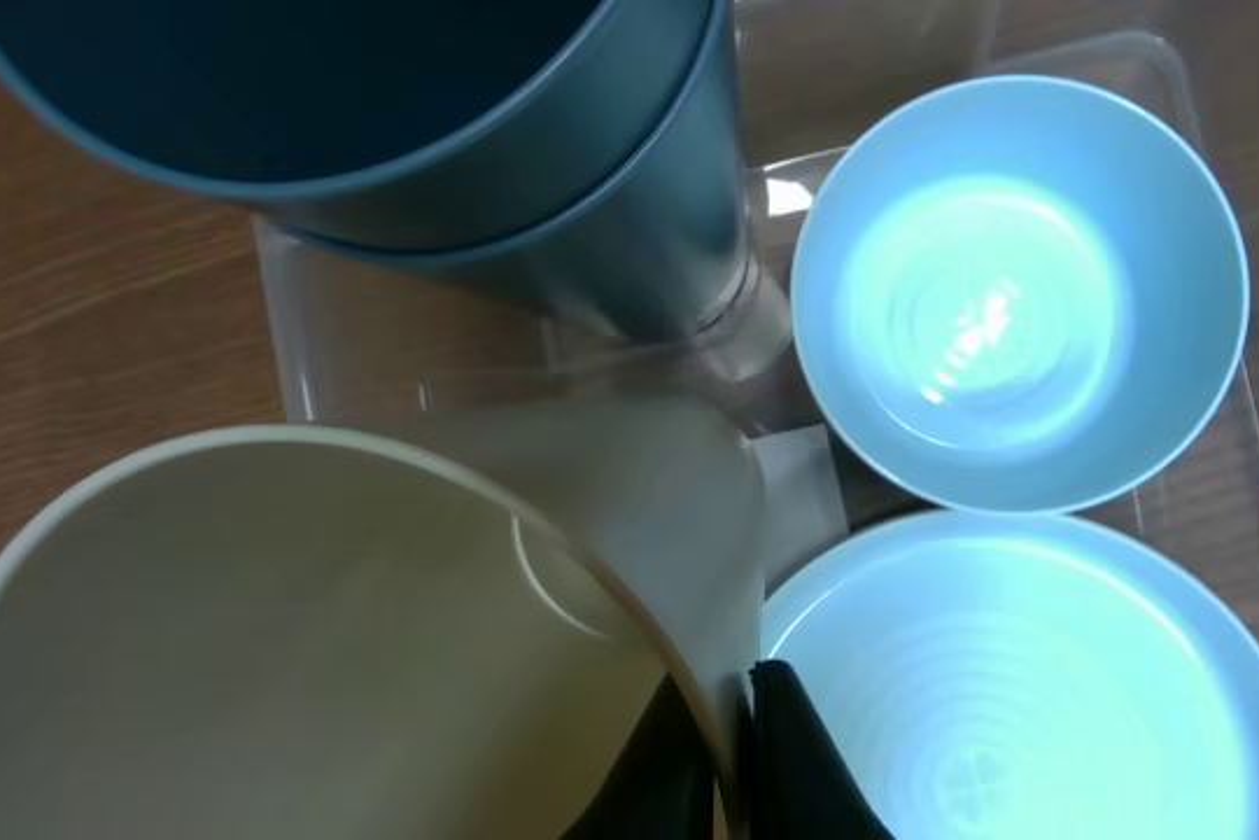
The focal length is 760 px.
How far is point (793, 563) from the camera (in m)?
0.272
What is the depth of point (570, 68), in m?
0.081
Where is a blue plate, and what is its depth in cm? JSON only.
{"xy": [1048, 691], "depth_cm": 25.0}
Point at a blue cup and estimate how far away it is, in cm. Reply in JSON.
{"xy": [1022, 267], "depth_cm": 24.4}
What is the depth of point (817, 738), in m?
0.072
